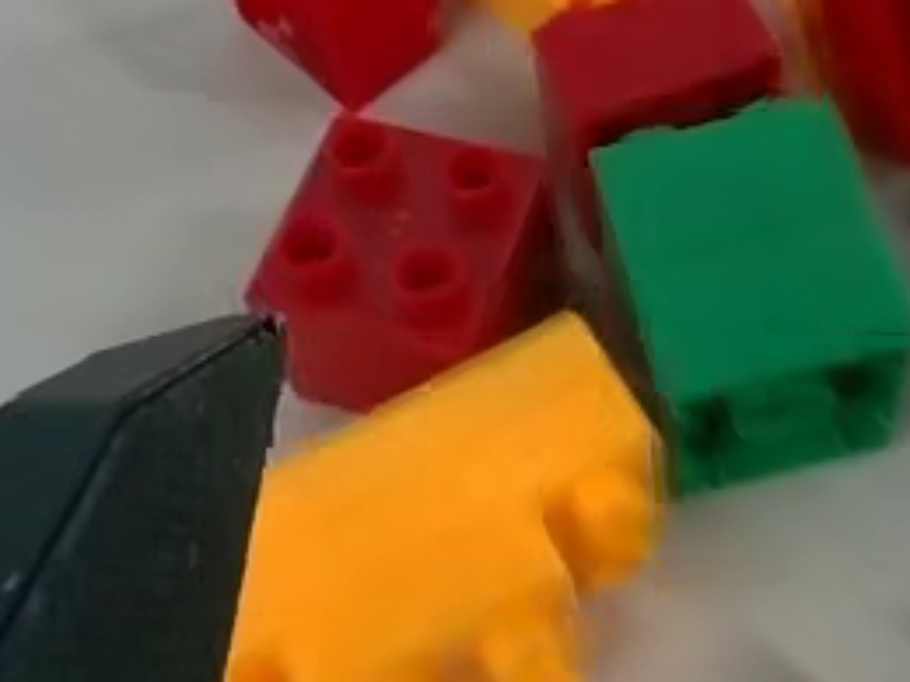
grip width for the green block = 3.2cm.
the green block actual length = 4.6cm.
